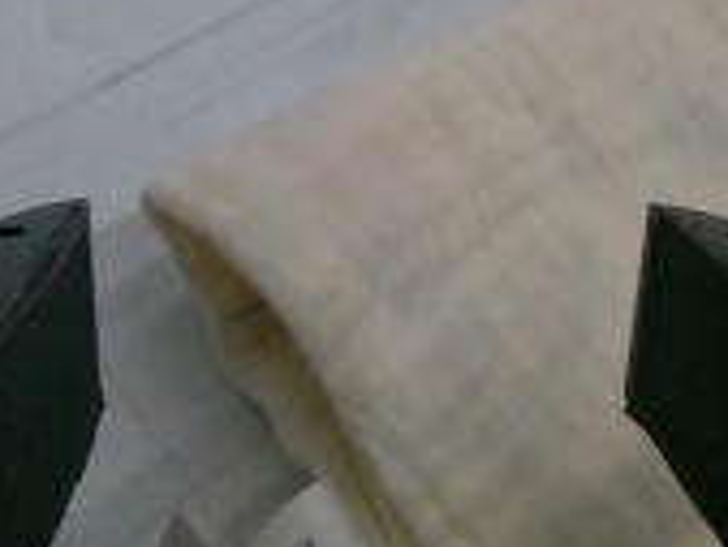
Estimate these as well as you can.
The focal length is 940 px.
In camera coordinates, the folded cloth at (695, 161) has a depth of 14.0 centimetres.
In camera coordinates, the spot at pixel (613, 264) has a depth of 12.8 centimetres.
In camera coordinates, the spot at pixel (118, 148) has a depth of 13.4 centimetres.
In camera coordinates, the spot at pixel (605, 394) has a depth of 11.6 centimetres.
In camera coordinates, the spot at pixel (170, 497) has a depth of 11.4 centimetres.
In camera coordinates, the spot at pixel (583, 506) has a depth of 10.8 centimetres.
